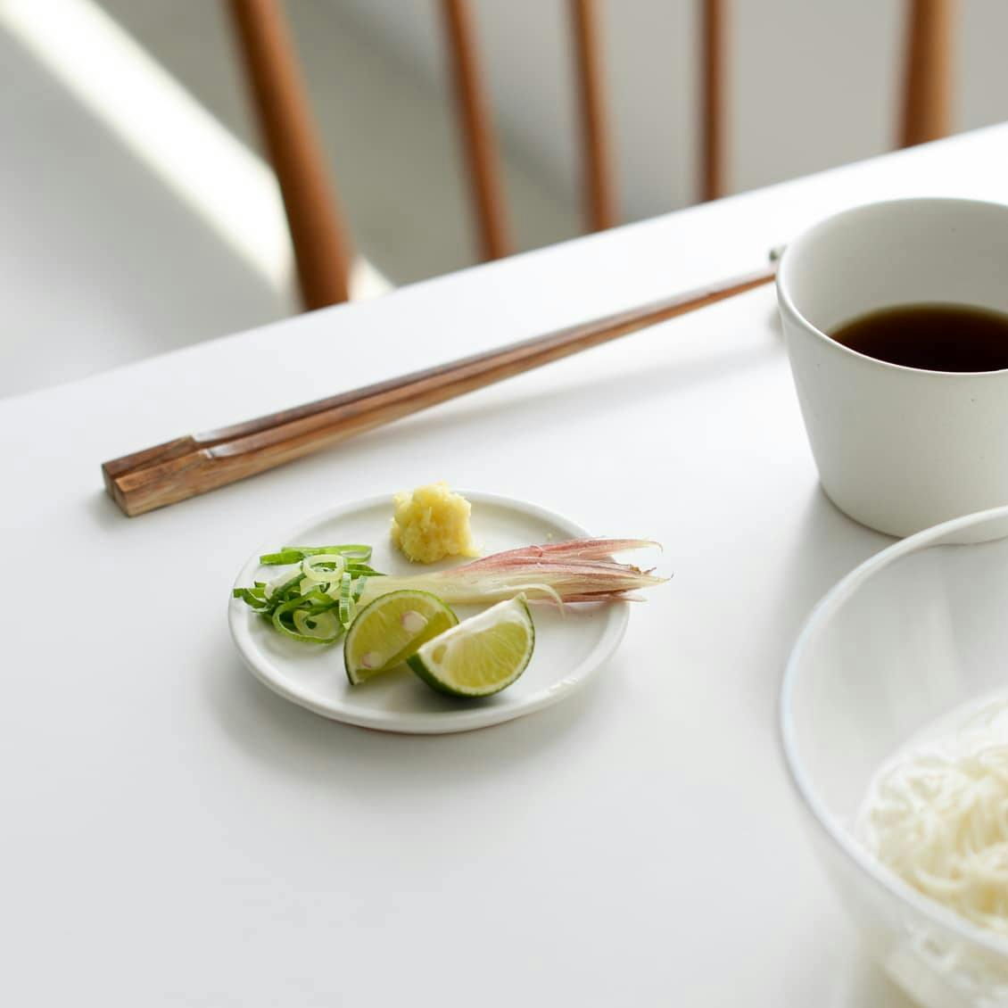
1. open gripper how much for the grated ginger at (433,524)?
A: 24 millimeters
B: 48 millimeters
A
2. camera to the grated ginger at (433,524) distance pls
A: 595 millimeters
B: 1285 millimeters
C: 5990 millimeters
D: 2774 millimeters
A
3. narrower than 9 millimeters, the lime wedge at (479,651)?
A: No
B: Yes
A
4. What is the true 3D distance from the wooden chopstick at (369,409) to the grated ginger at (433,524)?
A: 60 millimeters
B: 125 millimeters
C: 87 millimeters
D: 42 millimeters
C
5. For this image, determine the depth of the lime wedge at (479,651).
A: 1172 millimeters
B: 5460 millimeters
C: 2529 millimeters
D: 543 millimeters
D
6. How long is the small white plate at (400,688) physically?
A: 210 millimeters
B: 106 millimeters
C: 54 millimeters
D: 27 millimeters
B
